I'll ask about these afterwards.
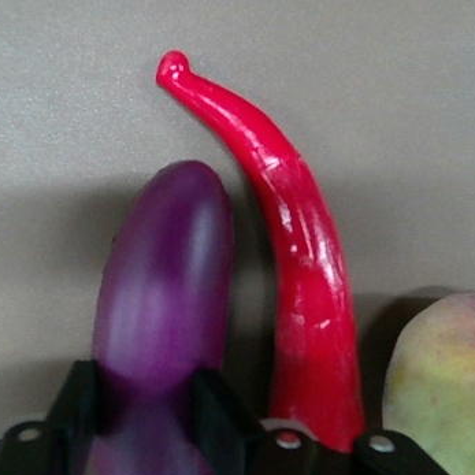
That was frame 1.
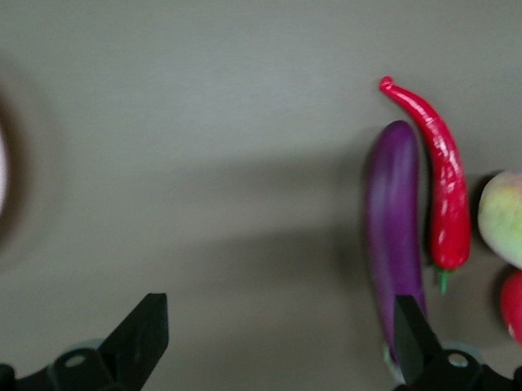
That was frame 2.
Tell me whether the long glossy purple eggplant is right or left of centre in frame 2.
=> right
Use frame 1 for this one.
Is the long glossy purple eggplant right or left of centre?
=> left
